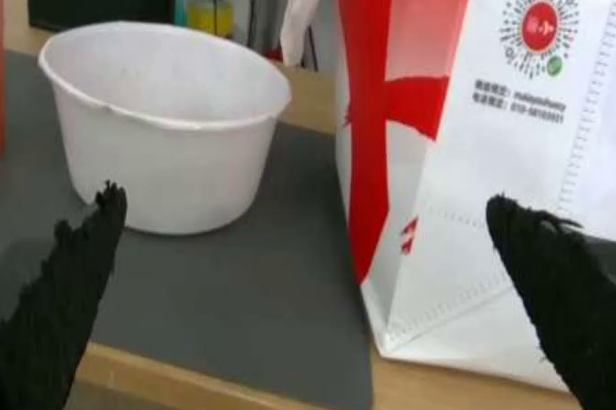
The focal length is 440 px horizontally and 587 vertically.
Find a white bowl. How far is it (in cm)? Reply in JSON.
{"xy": [165, 123], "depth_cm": 33.1}
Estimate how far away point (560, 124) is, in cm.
27.6
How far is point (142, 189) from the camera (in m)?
0.365
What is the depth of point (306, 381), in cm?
30.9
